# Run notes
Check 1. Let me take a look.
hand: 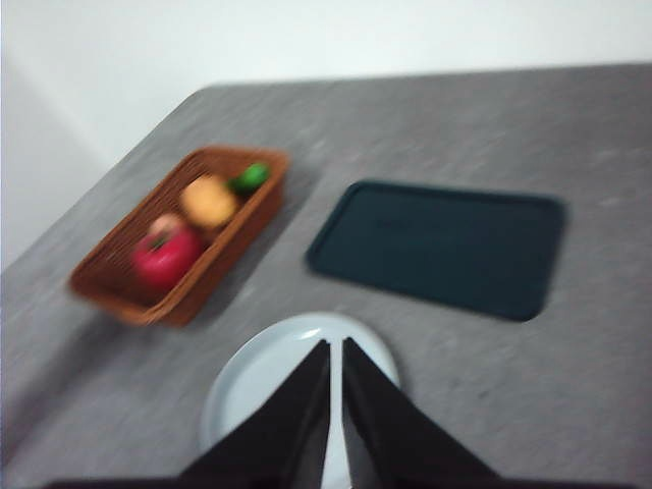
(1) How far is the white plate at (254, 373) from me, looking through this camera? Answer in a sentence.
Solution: Relative to the camera, the white plate at (254, 373) sits at a depth of 46.8 cm.
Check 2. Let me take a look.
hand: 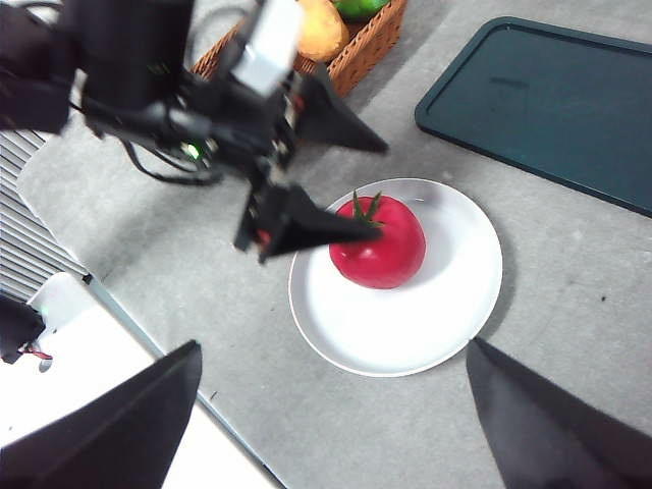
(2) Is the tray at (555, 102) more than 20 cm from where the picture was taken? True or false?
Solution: true
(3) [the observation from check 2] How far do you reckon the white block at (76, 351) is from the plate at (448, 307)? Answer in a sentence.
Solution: A straight line from the white block at (76, 351) to the plate at (448, 307) would be 39.5 cm long.
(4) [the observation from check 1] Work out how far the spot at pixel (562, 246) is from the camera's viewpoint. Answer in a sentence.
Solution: The distance between the lens and the spot at pixel (562, 246) is 46.2 cm.
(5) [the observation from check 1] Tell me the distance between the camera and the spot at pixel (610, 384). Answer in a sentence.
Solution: From the lens, the spot at pixel (610, 384) is about 36.3 cm away.
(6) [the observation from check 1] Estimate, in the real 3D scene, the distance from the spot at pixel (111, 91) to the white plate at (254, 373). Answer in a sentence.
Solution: The spot at pixel (111, 91) and the white plate at (254, 373) sit about 98.3 cm from each other.
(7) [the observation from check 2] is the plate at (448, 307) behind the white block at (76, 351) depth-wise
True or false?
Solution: false
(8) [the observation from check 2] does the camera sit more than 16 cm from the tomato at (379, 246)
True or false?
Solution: true
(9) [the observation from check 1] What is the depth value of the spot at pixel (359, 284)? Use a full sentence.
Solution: The distance between the camera and the spot at pixel (359, 284) comes out to 50.8 cm.
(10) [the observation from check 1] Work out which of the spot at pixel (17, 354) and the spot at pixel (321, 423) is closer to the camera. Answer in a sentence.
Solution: Of the two, the spot at pixel (17, 354) and the spot at pixel (321, 423), the one nearest the camera is the spot at pixel (321, 423).
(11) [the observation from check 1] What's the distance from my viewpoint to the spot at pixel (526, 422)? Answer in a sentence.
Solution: From the lens, the spot at pixel (526, 422) is about 36.4 cm away.
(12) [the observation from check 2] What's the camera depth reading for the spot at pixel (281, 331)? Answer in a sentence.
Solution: In camera coordinates, the spot at pixel (281, 331) has a depth of 42.1 cm.
